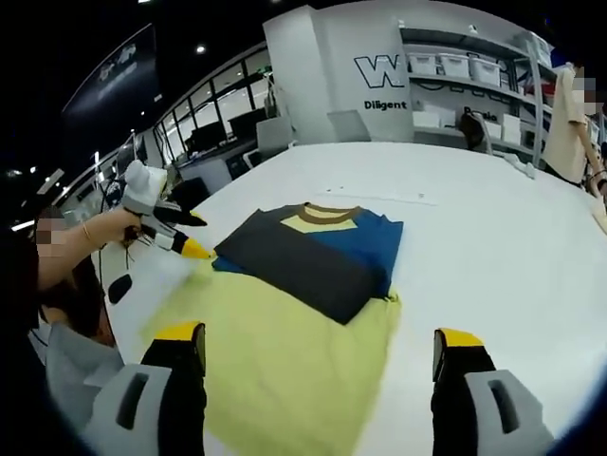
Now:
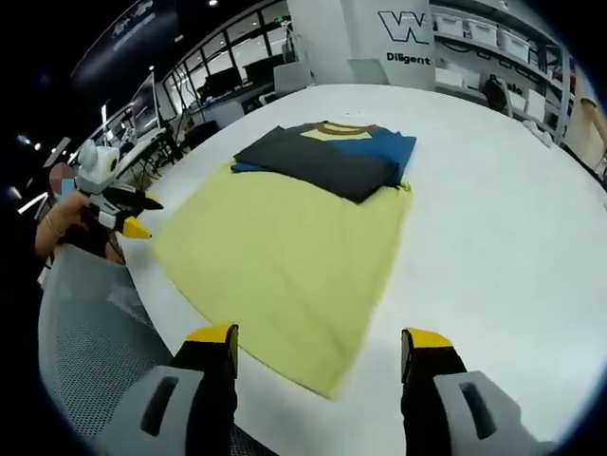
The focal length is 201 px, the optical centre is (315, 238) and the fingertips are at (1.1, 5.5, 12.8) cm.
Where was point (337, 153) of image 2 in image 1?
[319, 253]
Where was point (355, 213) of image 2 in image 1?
[341, 336]
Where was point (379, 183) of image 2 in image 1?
[366, 298]
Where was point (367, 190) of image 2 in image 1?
[353, 309]
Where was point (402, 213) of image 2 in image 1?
[390, 333]
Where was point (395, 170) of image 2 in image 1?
[382, 280]
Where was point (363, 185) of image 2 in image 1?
[349, 303]
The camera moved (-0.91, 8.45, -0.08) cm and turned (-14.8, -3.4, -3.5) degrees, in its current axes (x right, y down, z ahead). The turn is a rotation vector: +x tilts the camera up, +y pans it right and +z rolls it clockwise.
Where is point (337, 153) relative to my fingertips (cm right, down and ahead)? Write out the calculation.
Match in image 1: (319, 253)
Lens distortion: too large to triangulate
Depth ≈ 30.7 cm
Right of the camera ≈ 3.6 cm
Down from the camera ≈ -13.9 cm
Offset = (right, down, depth) - fingertips = (3.6, -13.9, 30.7) - (1.1, 5.5, 12.8) = (2.5, -19.4, 17.9) cm
Between the fingers? no
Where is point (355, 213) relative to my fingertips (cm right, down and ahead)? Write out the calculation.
Match in image 1: (341, 336)
Lens distortion: too large to triangulate
Depth ≈ 22.1 cm
Right of the camera = (x - centre x) · depth / focal length = (355 - 315) · 22.1 / 201 = 4.4 cm
Down from the camera = (y - centre y) · depth / focal length = (213 - 238) · 22.1 / 201 = -2.7 cm
Offset = (right, down, depth) - fingertips = (4.4, -2.7, 22.1) - (1.1, 5.5, 12.8) = (3.3, -8.2, 9.3) cm
Between the fingers? no
